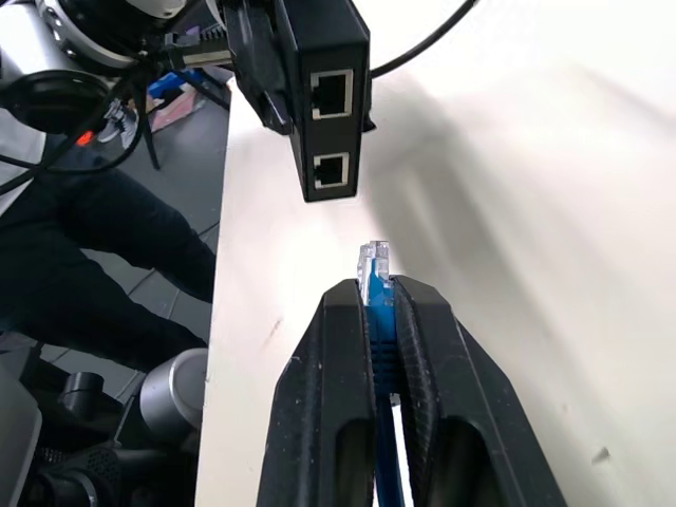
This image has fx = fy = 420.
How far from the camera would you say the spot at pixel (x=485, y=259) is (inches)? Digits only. 8.0
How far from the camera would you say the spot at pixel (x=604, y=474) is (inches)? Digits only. 5.4
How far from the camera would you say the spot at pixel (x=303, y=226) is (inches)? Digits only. 10.6
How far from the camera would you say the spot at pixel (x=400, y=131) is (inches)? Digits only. 11.2
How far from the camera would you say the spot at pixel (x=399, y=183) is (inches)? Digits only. 10.1
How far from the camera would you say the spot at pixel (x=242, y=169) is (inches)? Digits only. 13.5
